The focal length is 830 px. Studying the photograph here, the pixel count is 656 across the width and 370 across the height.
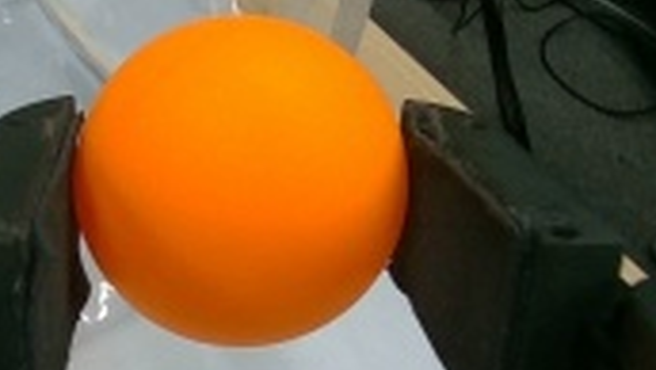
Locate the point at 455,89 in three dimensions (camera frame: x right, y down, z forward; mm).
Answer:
(224, -176, 1568)

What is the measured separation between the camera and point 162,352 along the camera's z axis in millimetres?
326

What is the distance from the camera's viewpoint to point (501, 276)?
77 mm

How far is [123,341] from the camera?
1.060 feet

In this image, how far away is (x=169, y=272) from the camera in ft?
0.27

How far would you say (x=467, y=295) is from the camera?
84 millimetres

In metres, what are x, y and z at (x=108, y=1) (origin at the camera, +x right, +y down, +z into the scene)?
(-0.120, -0.101, 0.439)

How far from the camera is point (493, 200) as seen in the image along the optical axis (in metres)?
0.08

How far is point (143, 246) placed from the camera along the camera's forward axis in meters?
0.08

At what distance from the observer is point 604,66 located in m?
1.74

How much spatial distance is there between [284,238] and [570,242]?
25 mm

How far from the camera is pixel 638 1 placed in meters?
1.92

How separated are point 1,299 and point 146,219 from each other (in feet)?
0.06

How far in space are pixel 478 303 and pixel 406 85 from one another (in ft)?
1.44

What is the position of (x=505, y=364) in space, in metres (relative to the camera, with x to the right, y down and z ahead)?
(0.015, 0.016, 0.078)
